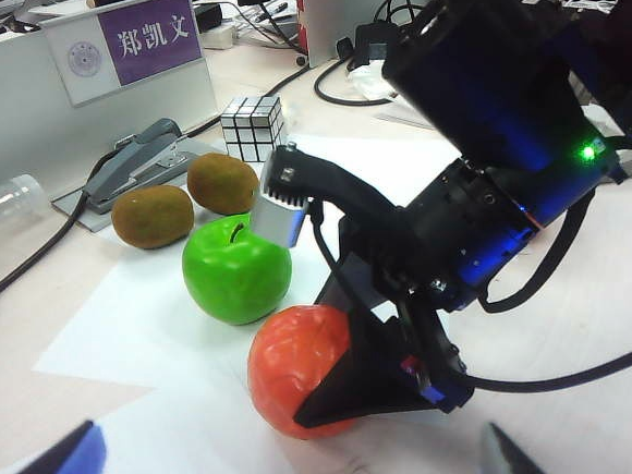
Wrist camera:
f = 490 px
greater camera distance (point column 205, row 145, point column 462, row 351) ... Point column 205, row 145
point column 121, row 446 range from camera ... 12.4 in
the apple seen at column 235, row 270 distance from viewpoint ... 13.5 in
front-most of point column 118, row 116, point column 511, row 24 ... Point column 511, row 24
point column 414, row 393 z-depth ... 9.3 in
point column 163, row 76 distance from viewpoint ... 24.4 in
